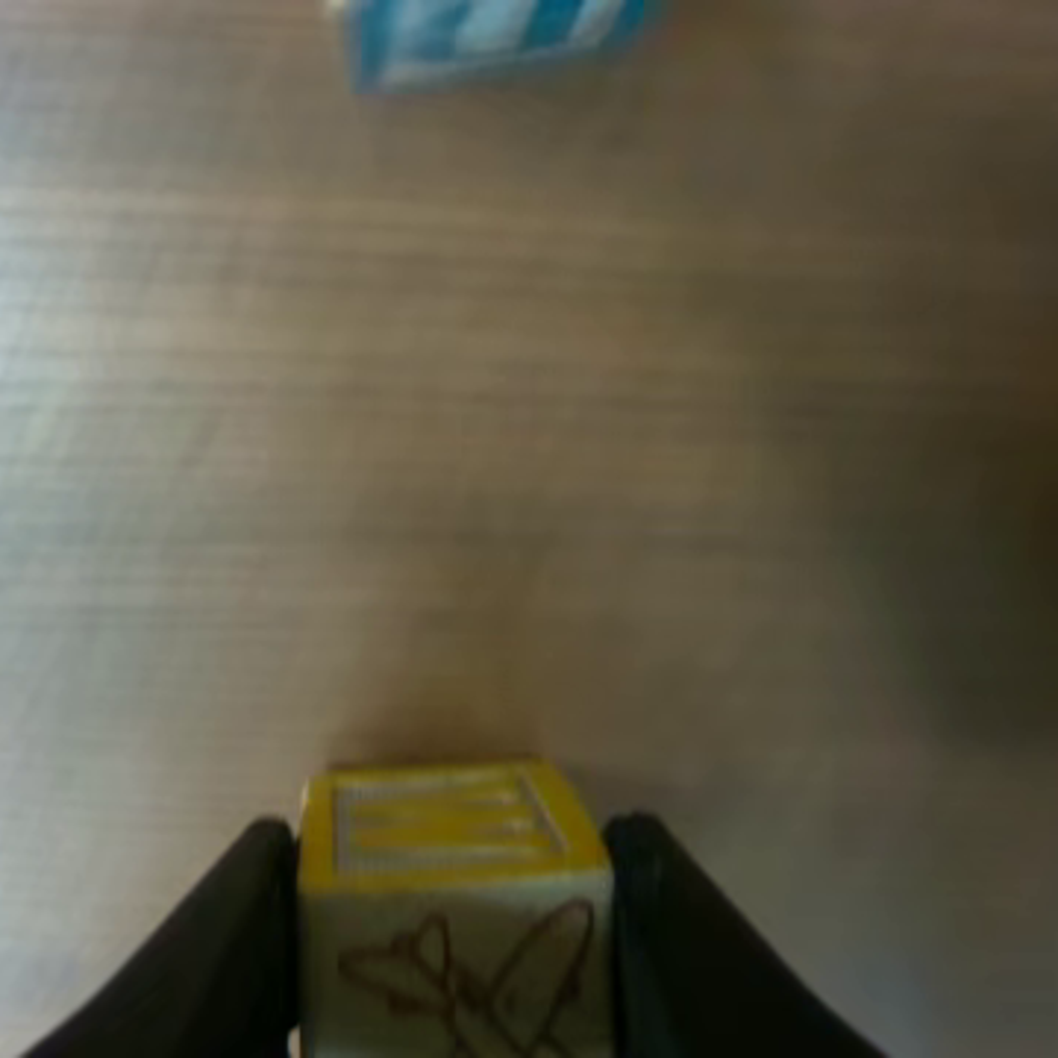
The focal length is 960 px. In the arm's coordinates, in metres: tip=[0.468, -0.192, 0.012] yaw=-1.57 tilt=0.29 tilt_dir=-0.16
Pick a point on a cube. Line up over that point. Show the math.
Cube: at (451, 853)
Going straight down, the gripper lands at: (447, 869)
Gap right in the picture ≈ 0.000 m
Gap up in the picture ≈ 0.007 m
Picture right, in the arm's axes = (cos(yaw), sin(yaw)) = (cos(-1.57), sin(-1.57)) = (0.001, -1.000)
Picture up, in the arm's axes = (-sin(yaw), cos(yaw)) = (1.000, 0.001)
Move = gap right × picture right + gap up × picture up = 0.000 × (0.001, -1.000) + 0.007 × (1.000, 0.001) = (0.007, 0.000) m
Goal = tip + move = (0.468, -0.192) + (0.007, 0.000) = (0.475, -0.192) m
Distance to move = √(0.007² + 0.000²) = 0.007 m
Lined up already (within 0.02 m)? 0.007 < 0.02, so yes
